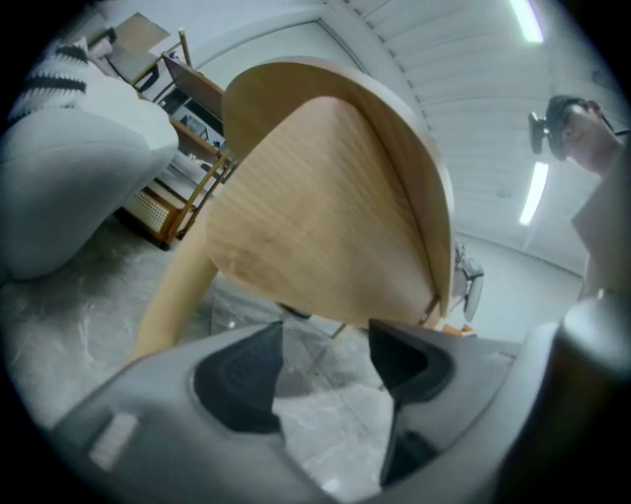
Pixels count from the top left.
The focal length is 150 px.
Measured from the camera, pixel (459, 204) is 94 in away.
The depth at pixel (235, 328) is 16 in.
In this image, the depth of pixel (220, 333) is roughly 13 in.
Along the camera's viewing axis, pixel (342, 381) is 18 in out.
Seen from the camera, pixel (318, 383) lies at a depth of 15 in.
Pixel (197, 204) lies at roughly 29 in from the camera.
Pixel (277, 314) appears at a camera distance of 27 in.
